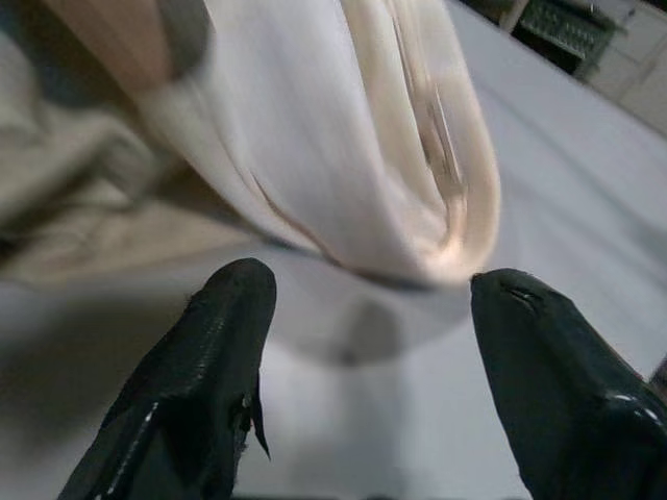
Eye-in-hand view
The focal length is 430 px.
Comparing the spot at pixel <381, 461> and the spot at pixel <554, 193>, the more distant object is the spot at pixel <554, 193>.
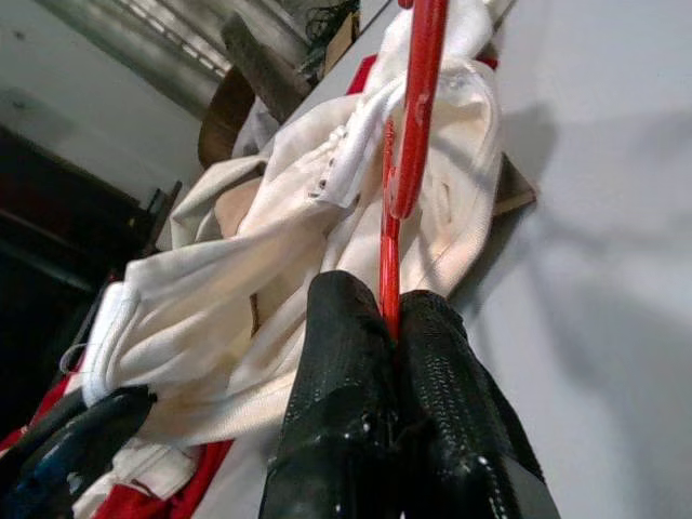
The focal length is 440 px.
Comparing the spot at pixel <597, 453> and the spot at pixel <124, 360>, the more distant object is the spot at pixel <124, 360>.
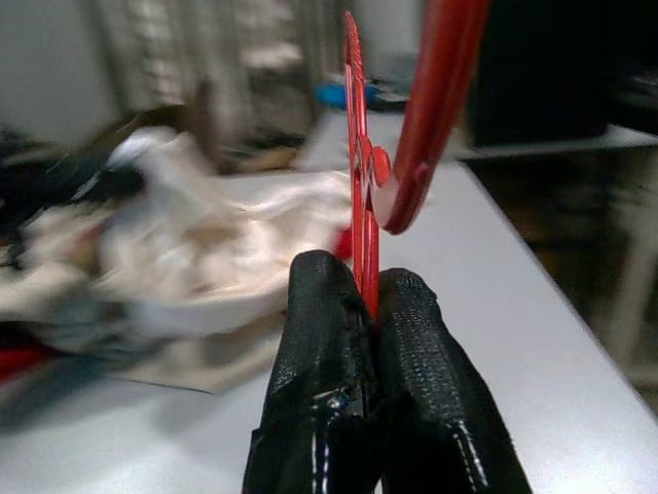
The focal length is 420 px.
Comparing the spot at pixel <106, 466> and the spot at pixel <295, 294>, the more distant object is the spot at pixel <106, 466>.
